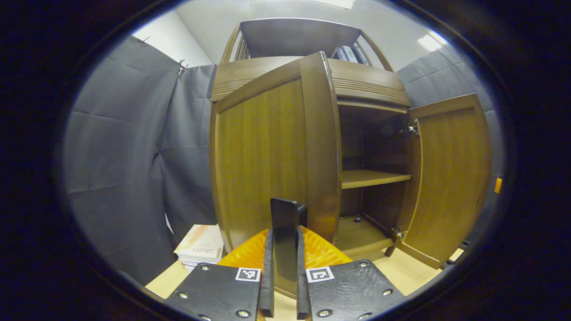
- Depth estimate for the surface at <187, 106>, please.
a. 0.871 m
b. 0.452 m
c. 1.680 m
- b
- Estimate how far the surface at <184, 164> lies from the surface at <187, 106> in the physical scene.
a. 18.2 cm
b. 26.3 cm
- b
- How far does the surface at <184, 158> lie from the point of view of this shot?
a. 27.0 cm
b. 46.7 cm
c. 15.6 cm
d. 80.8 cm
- b
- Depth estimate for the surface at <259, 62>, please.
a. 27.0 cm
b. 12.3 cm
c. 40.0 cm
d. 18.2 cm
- d
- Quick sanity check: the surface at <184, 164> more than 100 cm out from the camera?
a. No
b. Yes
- a
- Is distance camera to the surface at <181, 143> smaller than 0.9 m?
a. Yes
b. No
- a
